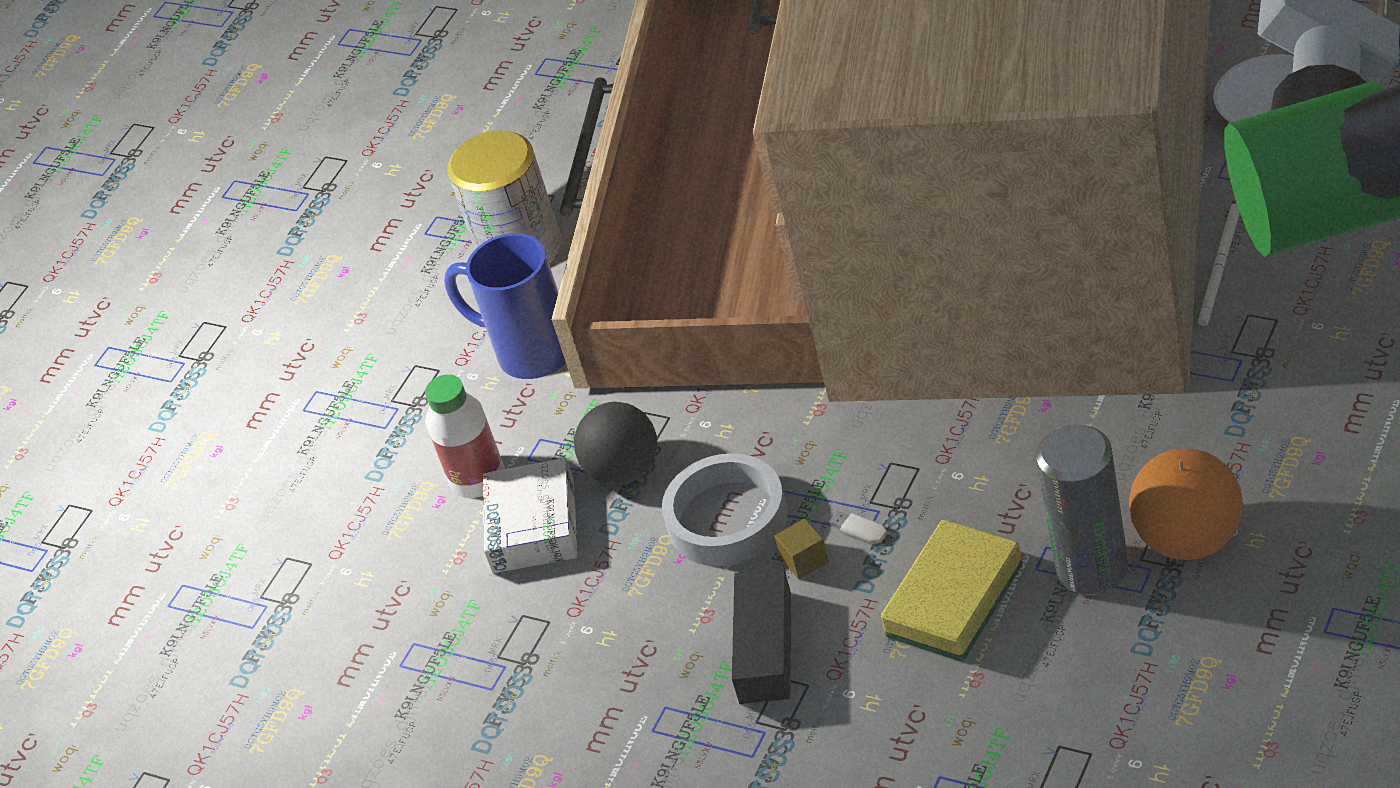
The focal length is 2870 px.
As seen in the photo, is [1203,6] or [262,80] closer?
[1203,6]

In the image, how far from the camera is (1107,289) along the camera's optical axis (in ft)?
7.018

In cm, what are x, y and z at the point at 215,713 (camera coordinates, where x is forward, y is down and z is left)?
(218.1, 24.3, 36.8)

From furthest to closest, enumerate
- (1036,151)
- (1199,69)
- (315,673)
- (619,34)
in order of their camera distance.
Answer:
(619,34), (1199,69), (315,673), (1036,151)

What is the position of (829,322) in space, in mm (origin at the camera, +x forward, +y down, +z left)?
(2211, -55, -100)

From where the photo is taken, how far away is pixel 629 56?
2484mm

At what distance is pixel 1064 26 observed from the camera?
209.0 centimetres

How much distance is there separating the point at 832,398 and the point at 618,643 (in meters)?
0.277

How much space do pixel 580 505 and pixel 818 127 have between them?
381 mm

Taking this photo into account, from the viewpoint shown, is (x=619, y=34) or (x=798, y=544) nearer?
(x=798, y=544)

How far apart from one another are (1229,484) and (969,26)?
1.264 feet

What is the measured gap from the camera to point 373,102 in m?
2.660

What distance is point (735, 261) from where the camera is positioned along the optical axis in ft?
7.862

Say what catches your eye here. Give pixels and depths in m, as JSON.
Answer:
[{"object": "block", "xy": [761, 636], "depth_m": 2.088}, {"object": "box", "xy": [529, 515], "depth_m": 2.220}]

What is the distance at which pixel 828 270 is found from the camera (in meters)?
2.170

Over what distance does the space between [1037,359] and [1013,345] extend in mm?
23

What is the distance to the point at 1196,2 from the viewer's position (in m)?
2.369

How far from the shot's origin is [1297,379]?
219.5cm
